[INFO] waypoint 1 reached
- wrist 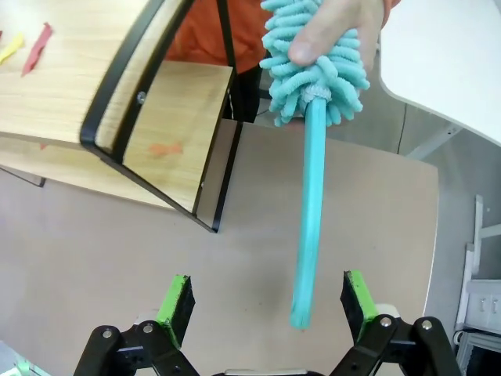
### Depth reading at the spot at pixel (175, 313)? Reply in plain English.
Relative to the camera, the spot at pixel (175, 313) sits at a depth of 112 mm.

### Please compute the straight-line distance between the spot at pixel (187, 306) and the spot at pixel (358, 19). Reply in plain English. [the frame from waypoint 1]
The actual distance between the spot at pixel (187, 306) and the spot at pixel (358, 19) is close to 198 mm.

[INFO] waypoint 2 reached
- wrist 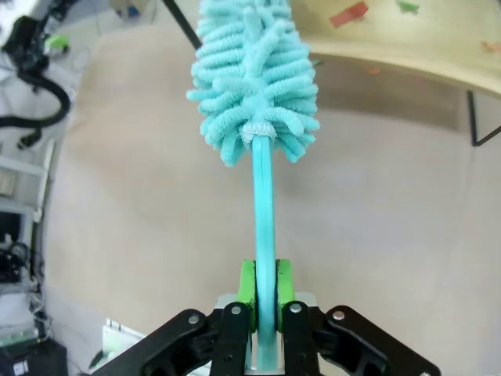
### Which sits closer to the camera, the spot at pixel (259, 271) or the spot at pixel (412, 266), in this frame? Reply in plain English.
In this photo, of the spot at pixel (259, 271) and the spot at pixel (412, 266), the one closer to the camera is the spot at pixel (259, 271).

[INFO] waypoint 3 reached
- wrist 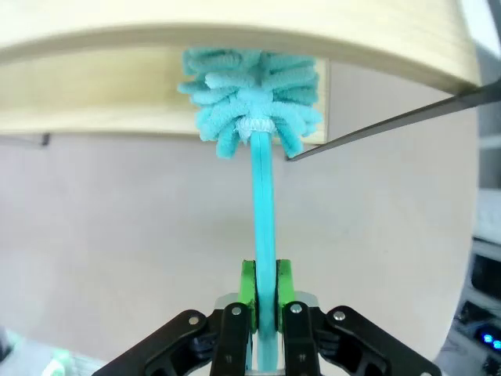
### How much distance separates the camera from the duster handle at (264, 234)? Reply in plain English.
The distance between the lens and the duster handle at (264, 234) is 126 mm.

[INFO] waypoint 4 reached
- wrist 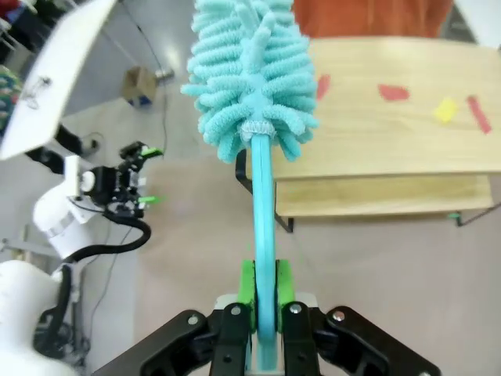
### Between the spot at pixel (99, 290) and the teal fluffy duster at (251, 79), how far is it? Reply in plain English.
Taking depth into account, the teal fluffy duster at (251, 79) and the spot at pixel (99, 290) are 1500 mm apart.

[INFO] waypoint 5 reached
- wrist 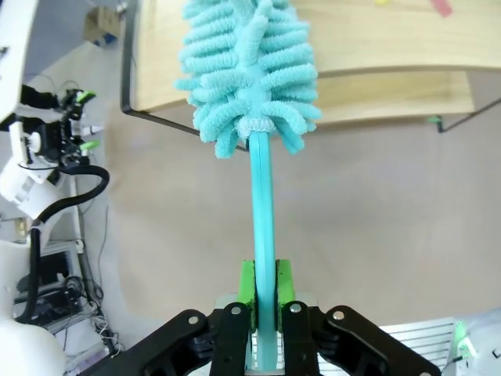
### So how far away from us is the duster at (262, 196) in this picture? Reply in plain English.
The photo places the duster at (262, 196) at a depth of 137 mm.

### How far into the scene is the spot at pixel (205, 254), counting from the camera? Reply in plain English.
The camera is separated from the spot at pixel (205, 254) by 646 mm.

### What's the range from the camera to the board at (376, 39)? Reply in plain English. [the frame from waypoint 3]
The range from the camera to the board at (376, 39) is 65 mm.

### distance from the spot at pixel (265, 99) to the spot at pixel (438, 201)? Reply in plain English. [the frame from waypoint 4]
The distance from the spot at pixel (265, 99) to the spot at pixel (438, 201) is 397 mm.

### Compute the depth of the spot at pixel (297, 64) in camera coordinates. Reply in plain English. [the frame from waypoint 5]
The photo places the spot at pixel (297, 64) at a depth of 130 mm.

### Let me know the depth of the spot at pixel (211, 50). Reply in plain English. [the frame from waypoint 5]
The spot at pixel (211, 50) lies at roughly 136 mm from the camera.

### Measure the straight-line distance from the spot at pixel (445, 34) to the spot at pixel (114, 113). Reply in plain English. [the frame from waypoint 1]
The spot at pixel (445, 34) and the spot at pixel (114, 113) are 729 mm apart.

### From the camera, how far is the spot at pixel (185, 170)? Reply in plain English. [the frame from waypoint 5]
The camera is separated from the spot at pixel (185, 170) by 653 mm.

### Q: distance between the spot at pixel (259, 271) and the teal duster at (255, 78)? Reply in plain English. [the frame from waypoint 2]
Measured point to point, the spot at pixel (259, 271) and the teal duster at (255, 78) are 94 mm apart.

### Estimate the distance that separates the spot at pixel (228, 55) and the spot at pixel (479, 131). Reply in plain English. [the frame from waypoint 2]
Measured in 3D, the distance from the spot at pixel (228, 55) to the spot at pixel (479, 131) is 405 mm.

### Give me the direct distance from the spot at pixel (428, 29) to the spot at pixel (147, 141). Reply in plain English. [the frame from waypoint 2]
From the spot at pixel (428, 29) to the spot at pixel (147, 141) it is 482 mm.

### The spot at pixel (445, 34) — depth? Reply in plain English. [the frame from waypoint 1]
The camera sees the spot at pixel (445, 34) at a depth of 474 mm.

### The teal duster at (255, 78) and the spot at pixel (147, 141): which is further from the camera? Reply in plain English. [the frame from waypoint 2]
Given the teal duster at (255, 78) and the spot at pixel (147, 141), the farther one from the lens is the spot at pixel (147, 141).

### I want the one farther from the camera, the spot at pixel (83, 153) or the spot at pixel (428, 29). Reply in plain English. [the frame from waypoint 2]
Between the spot at pixel (428, 29) and the spot at pixel (83, 153), the one that lies farther from the camera is the spot at pixel (83, 153).

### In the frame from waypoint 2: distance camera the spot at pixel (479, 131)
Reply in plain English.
The spot at pixel (479, 131) has a depth from the camera of 316 mm.

